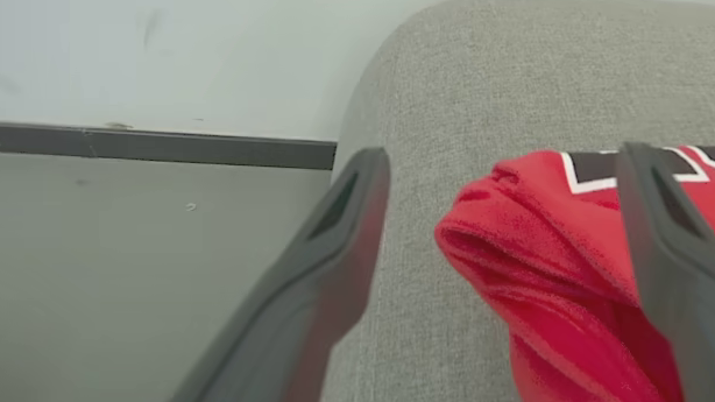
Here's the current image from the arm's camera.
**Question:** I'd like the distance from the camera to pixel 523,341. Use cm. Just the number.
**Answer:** 13.7

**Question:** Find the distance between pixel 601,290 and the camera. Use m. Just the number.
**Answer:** 0.120

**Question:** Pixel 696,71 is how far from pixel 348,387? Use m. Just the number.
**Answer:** 0.218

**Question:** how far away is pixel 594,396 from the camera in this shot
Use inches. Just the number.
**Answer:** 4.6

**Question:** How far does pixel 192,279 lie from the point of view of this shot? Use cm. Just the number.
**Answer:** 60.4

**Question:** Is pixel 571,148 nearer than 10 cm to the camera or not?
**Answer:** No

